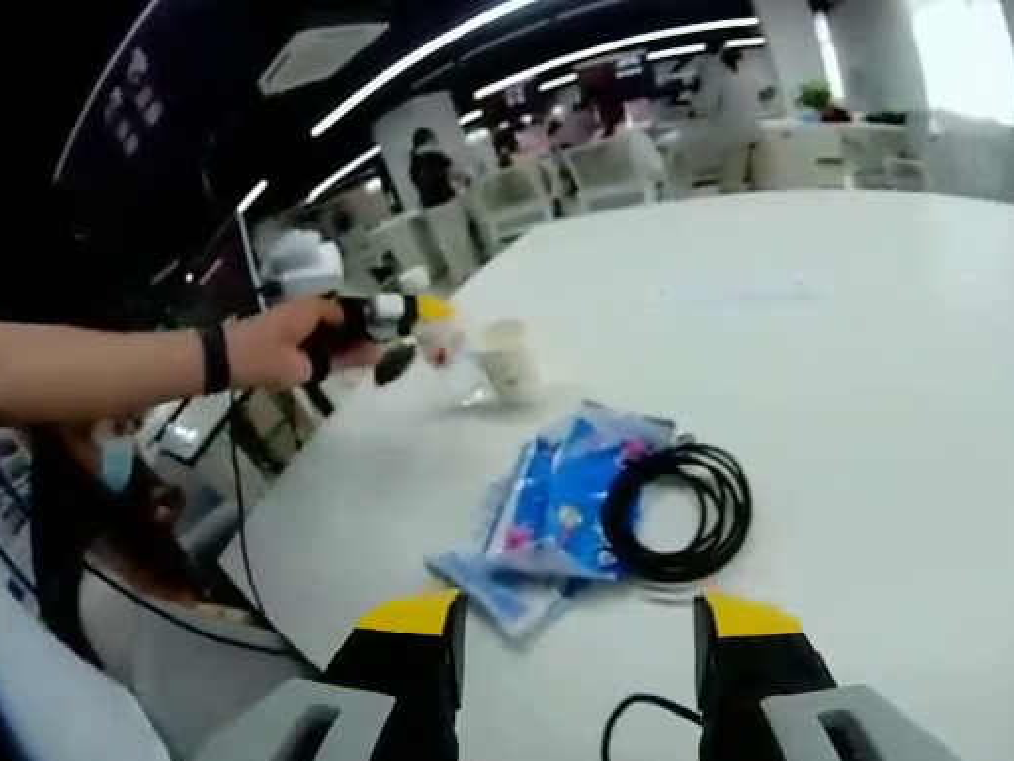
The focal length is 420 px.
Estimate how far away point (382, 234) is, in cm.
360.6
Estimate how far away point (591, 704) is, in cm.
20.4
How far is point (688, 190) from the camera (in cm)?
268.4
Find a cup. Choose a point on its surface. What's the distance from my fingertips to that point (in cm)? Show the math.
Where the fingertips would meet: at (604, 567), depth ≈ 12.8 cm
Cup: at (503, 354), depth ≈ 42.7 cm
Forward = object depth - fingertip depth = 42.7 - 12.8 = 29.9 cm
Right of the fingertips ≈ -8.0 cm
Down from the fingertips ≈ -9.9 cm
Distance = √(forward² + right² + down²) = √(29.9² + (-8.0)² + (-9.9)²) = 32.5 cm
